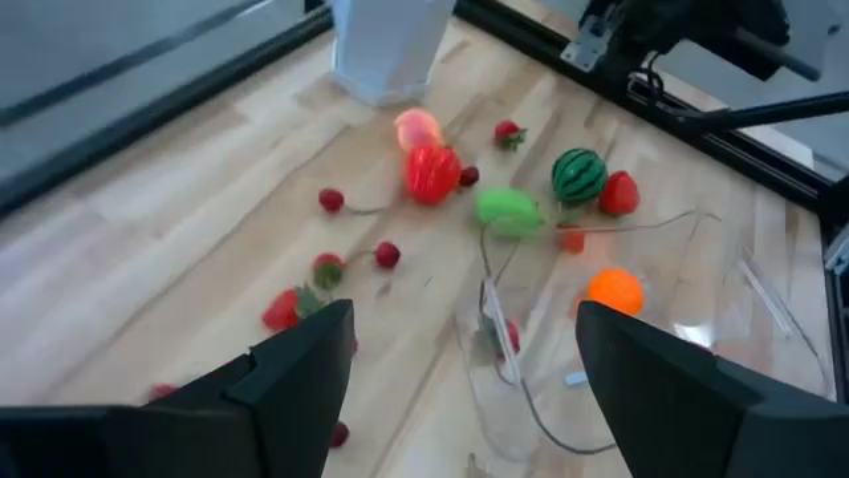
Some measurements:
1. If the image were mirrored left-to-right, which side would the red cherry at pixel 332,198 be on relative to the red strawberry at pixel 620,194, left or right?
right
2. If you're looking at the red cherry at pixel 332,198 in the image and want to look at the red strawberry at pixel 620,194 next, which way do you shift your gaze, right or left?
right
